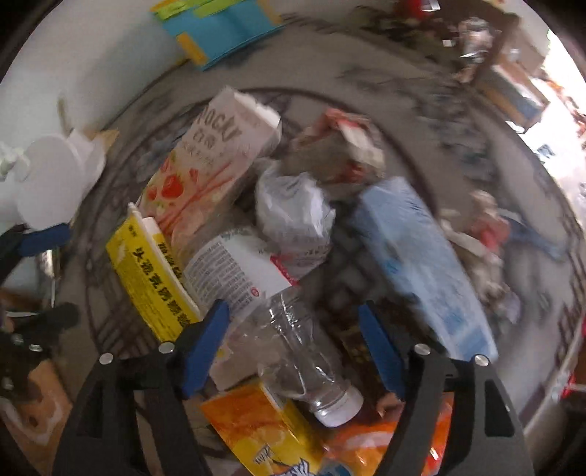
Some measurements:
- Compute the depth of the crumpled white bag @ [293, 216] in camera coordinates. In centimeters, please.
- Around 13 cm.
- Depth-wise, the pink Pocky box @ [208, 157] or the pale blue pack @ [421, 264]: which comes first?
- The pale blue pack.
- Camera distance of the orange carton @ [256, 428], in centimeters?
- Around 11 cm.
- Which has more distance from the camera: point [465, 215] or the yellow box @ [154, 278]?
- Point [465, 215].
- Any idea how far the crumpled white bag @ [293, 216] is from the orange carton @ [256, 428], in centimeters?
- Around 14 cm.
